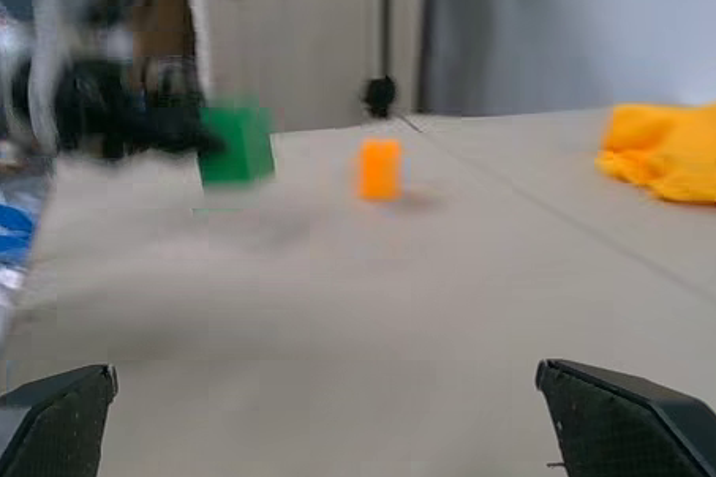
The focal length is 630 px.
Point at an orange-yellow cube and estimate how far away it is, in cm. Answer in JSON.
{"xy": [381, 153], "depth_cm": 53.4}
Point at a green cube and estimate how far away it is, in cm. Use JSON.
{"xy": [241, 125], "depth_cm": 37.5}
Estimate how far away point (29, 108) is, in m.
0.353
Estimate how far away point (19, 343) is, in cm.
34.5
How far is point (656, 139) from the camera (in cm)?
58.2
